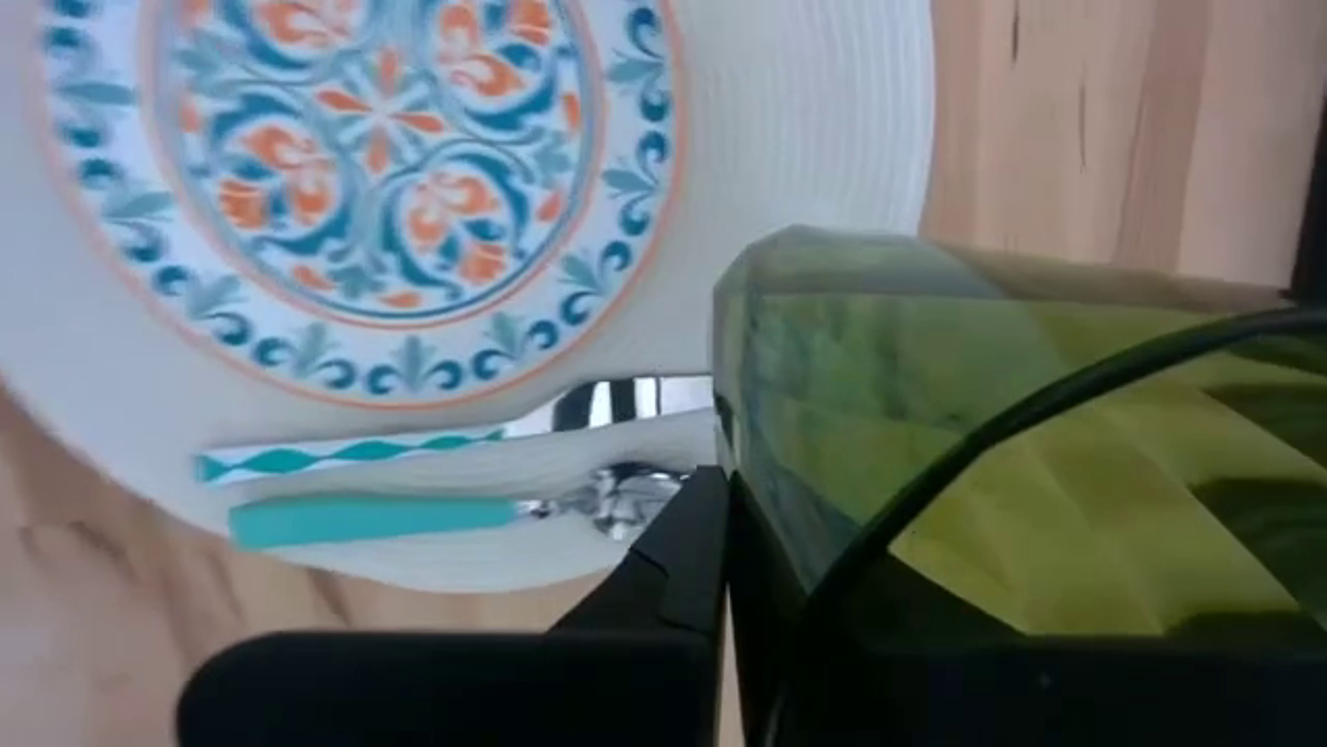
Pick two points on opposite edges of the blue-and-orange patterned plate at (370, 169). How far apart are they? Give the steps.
Real size ≈ 19.5 cm
Opposite edges: (77, 203), (666, 203)
Size in pixels = 666 − 77 = 589 px
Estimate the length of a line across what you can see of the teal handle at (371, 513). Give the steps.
Real size ≈ 10.7 cm
Opposite edges: (230, 526), (509, 501)
Size in pixels = √((509 − 230)² + (526 − 501)²) = 280 px
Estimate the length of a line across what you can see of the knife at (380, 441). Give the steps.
Real size ≈ 20.2 cm
Opposite edges: (195, 473), (710, 384)
Size in pixels = √((710 − 195)² + (473 − 384)²) = 523 px
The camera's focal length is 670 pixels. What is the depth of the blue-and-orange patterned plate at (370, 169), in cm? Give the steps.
Depth = focal length × real size / size in pixels = 670 × 19.5 / 589 = 22.2 cm
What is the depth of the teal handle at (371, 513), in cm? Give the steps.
Depth = focal length × real size / size in pixels = 670 × 10.7 / 280 = 25.6 cm
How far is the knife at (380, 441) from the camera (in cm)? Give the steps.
Depth = focal length × real size / size in pixels = 670 × 20.2 / 523 = 25.9 cm
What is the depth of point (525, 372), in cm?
24.2
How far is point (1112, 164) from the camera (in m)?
0.26
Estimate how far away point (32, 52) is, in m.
0.21
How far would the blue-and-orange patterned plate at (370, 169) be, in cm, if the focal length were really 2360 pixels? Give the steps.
Depth = focal length × real size / size in pixels = 2360 × 19.5 / 589 = 78.1 cm
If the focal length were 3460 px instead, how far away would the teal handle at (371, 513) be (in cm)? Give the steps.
Depth = focal length × real size / size in pixels = 3460 × 10.7 / 280 = 132.2 cm
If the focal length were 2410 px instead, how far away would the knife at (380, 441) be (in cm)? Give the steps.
Depth = focal length × real size / size in pixels = 2410 × 20.2 / 523 = 93.1 cm
